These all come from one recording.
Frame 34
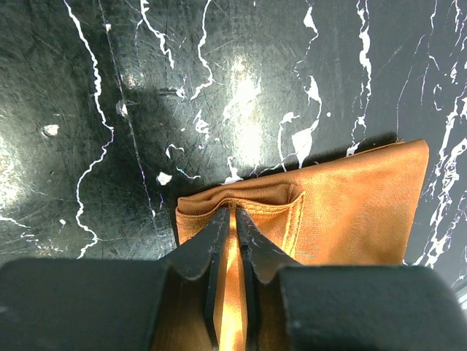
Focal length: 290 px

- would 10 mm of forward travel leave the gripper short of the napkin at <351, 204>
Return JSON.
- {"answer": true}
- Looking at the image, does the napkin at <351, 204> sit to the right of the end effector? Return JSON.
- {"answer": true}
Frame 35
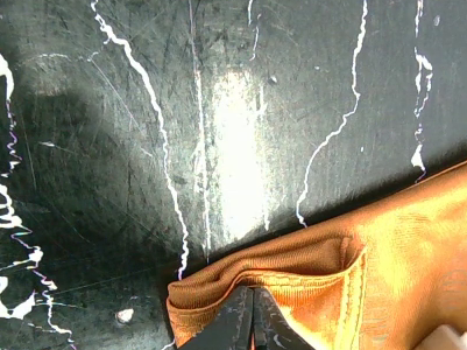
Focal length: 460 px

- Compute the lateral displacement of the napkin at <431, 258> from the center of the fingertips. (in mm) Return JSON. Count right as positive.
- {"right_mm": 74}
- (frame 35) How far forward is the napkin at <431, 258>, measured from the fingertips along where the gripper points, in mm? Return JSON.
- {"answer_mm": 35}
